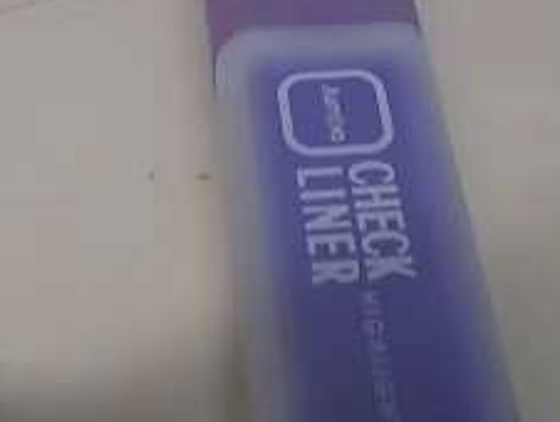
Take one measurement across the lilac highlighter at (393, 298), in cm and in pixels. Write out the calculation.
Physical size ≈ 2.4 cm
Endpoints: (242, 320), (485, 285)
Size in pixels = √((485 − 242)² + (320 − 285)²) = 246 px
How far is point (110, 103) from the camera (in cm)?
12.4
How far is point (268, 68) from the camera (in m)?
0.109
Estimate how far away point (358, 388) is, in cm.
8.8
